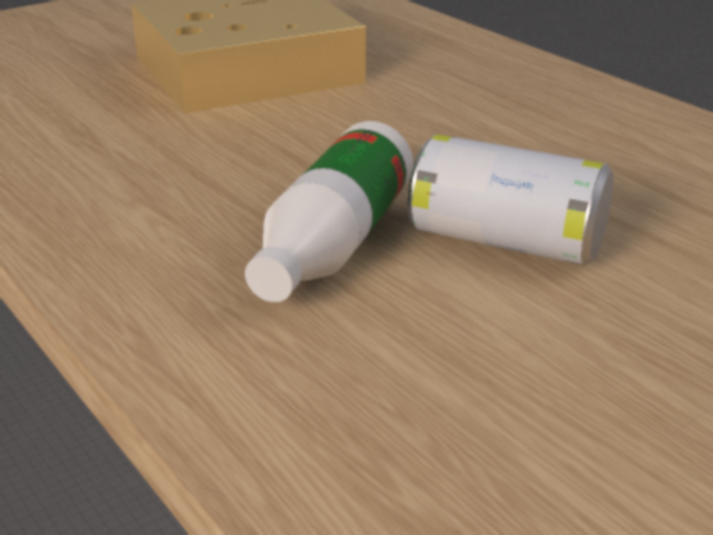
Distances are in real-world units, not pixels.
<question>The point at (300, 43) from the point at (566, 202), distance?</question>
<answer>approximately 14.3 inches</answer>
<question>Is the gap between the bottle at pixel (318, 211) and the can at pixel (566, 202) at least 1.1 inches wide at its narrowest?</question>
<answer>no</answer>
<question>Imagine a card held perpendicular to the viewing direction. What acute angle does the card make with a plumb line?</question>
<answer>approximately 31°</answer>
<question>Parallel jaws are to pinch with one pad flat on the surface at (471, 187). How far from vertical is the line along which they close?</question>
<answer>approximately 59°</answer>
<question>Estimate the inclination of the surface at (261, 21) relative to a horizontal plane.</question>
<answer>approximately 0°</answer>
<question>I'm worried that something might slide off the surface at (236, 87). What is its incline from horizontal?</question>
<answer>approximately 90°</answer>
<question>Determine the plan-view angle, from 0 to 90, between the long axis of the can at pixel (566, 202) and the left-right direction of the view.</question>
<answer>approximately 24°</answer>
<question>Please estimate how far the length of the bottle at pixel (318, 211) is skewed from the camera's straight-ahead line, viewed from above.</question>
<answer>approximately 21°</answer>
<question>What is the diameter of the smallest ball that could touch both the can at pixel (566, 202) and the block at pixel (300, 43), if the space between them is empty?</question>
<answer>approximately 9.7 inches</answer>
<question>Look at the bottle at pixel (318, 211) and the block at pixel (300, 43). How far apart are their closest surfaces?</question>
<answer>approximately 7.5 inches</answer>
